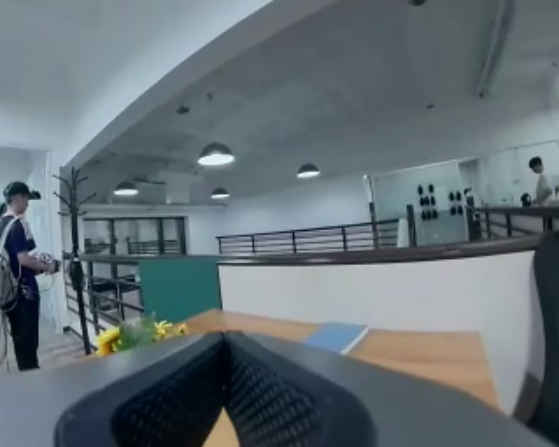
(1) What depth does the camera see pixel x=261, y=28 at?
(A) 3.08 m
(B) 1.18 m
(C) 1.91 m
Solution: B
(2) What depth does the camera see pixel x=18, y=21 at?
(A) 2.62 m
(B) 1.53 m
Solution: B
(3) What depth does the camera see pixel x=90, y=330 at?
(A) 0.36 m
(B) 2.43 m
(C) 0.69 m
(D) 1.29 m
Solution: B
